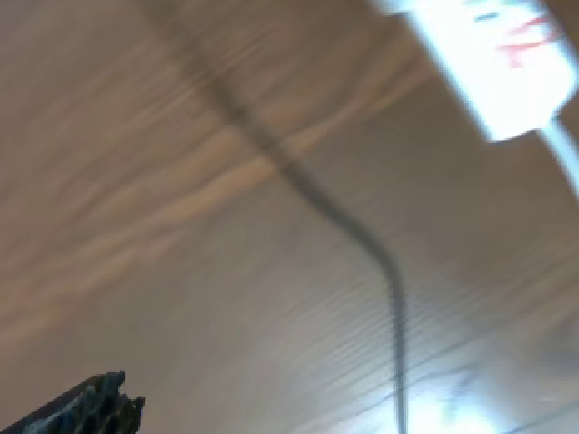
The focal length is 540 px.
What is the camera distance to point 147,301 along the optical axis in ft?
1.292

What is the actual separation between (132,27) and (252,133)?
0.113 meters

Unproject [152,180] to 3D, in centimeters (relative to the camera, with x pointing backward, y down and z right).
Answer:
(-39.1, -2.5, -9.2)

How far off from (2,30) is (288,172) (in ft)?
0.754

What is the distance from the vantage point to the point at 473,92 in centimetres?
31.6

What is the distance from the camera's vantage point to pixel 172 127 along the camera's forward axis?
38.6cm

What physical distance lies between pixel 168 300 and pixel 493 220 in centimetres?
22.7

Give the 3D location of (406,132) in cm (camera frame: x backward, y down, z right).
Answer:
(-34.9, -5.6, 7.8)

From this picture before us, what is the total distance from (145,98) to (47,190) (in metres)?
0.096

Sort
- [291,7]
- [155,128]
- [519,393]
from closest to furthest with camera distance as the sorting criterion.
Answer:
[519,393], [291,7], [155,128]

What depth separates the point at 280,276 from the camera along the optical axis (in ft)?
1.219

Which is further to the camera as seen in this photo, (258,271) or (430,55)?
(258,271)

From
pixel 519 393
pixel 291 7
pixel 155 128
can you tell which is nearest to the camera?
pixel 519 393

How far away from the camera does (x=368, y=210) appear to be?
35.6 cm

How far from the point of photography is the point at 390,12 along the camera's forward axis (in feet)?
1.146

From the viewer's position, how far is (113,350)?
1.314 feet

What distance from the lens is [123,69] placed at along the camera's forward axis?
393 millimetres

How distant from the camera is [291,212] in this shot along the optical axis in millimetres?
368

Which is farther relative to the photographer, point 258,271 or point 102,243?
point 102,243

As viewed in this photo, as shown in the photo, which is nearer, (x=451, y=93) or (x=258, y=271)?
(x=451, y=93)

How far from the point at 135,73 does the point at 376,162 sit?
0.178m

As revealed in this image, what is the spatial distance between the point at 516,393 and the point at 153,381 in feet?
0.811

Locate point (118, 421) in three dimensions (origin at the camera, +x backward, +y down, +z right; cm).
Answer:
(-10.6, 3.8, -3.1)
